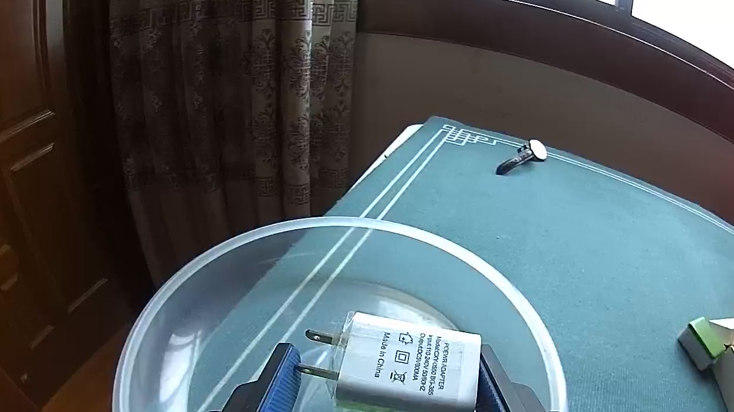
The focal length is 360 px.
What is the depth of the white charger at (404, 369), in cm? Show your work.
Real size: about 4.5 cm
Endpoints: (330, 356), (477, 383)
Apparent size = sqrt((477 - 330)^2 + (383 - 356)^2) = 149 px
Depth = focal length * real size / apparent size = 360 * 4.5 / 149 = 10.9 cm
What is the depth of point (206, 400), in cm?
16.6
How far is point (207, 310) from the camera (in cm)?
20.4
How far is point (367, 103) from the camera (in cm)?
76.2
